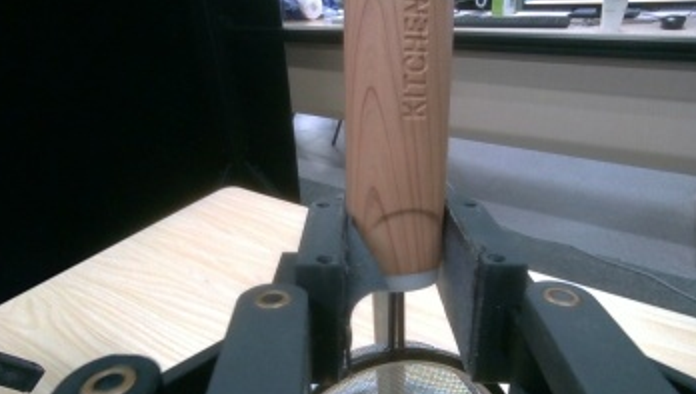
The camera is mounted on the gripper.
Q: Find the wooden handle. Give the pixel, then the depth in feet. It may not be in the frame, in which case answer "missing".
A: (397, 111), 0.3 ft
